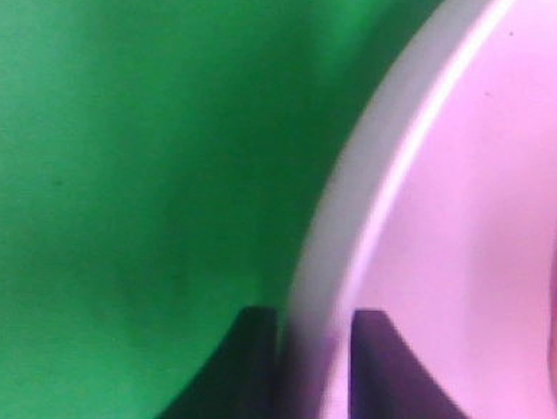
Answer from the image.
depth at the point at (510, 162):
15 cm
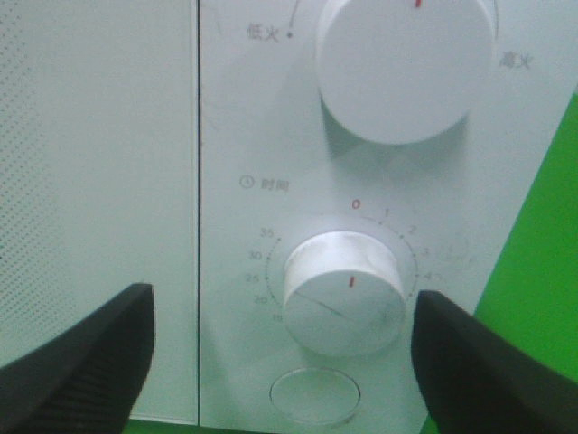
depth at the larger power knob seen at (402, 63):
10 cm
